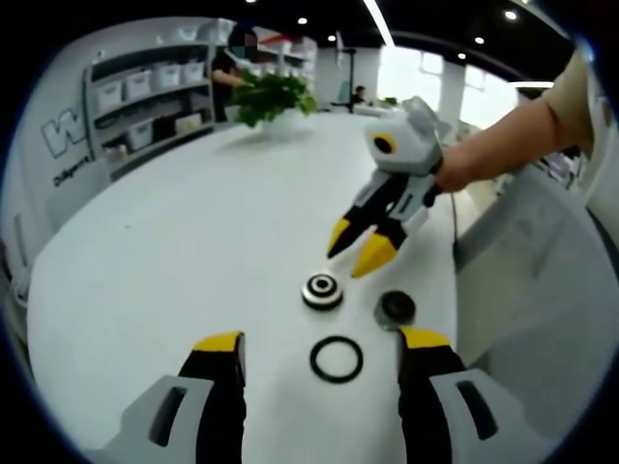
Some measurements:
- Estimate the distance from the camera to the silver-centred wheel at [321, 291]. Report lengths in cm.
- 19.6 cm, roughly.
- Report the depth value at point [391, 403]. Report lengths in cm.
- Somewhere near 12.4 cm.
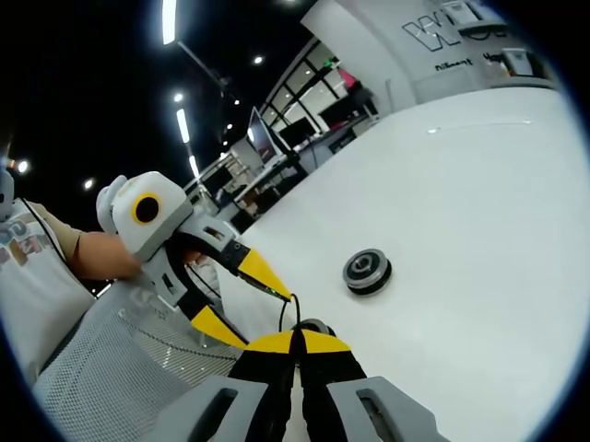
- Estimate the distance from the camera to point [424, 152]. Report lengths in cm.
- 28.8 cm, roughly.
- Report the depth value at point [277, 116]. Report lengths in cm.
- Somewhere near 358.8 cm.
